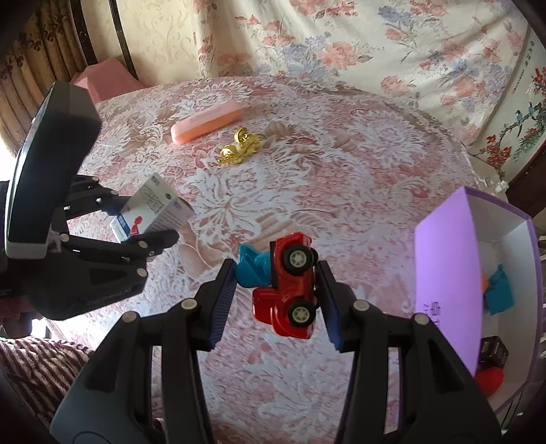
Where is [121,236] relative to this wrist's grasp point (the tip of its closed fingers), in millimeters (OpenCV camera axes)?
(-132, -23, 14)

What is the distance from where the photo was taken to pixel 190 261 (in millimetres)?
242

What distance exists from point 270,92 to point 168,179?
1.061 feet

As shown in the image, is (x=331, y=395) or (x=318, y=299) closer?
(x=318, y=299)

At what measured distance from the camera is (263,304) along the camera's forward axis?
104mm

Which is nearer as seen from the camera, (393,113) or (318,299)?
(318,299)

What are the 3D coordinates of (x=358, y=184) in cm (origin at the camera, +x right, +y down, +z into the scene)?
(12.9, -5.6, 30.5)

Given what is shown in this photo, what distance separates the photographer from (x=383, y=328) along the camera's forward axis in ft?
0.207

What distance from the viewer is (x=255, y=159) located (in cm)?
33.2

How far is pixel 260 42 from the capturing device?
0.534 m

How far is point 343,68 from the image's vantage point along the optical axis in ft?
1.838

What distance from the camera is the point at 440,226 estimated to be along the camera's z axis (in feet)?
0.643

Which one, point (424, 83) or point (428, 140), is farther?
point (424, 83)

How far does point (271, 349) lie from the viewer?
205 mm

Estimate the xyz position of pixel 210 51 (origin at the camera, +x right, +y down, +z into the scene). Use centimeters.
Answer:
(-22.4, -58.4, 52.6)

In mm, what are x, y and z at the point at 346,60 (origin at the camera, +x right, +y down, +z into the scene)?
(243, -541, 531)

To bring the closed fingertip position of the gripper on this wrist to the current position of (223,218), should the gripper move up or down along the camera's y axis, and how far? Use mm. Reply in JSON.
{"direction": "up", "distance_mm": 38}

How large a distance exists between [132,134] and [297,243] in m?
0.439

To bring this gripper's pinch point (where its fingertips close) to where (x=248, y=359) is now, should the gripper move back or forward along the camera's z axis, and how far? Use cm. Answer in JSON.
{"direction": "forward", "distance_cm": 6.6}

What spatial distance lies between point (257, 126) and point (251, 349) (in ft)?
1.202

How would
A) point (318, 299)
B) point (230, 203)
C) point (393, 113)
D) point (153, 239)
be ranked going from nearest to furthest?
point (318, 299)
point (153, 239)
point (230, 203)
point (393, 113)

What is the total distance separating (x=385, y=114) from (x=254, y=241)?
424 millimetres

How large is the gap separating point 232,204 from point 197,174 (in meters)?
0.082

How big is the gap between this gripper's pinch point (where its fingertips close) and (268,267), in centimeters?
2.2

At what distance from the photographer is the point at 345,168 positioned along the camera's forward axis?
1.048ft

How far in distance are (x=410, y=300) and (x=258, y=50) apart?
817 mm

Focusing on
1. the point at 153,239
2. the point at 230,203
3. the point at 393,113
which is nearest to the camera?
the point at 153,239
